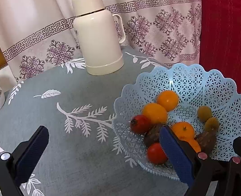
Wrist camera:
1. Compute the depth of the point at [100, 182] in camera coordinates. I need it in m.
about 0.168 m
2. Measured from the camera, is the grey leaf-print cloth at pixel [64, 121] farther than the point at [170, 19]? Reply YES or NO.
NO
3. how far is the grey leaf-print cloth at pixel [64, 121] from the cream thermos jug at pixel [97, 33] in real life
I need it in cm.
about 24.0 cm
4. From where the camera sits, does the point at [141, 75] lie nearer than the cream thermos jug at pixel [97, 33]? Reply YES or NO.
YES
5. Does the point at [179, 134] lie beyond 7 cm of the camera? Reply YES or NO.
YES
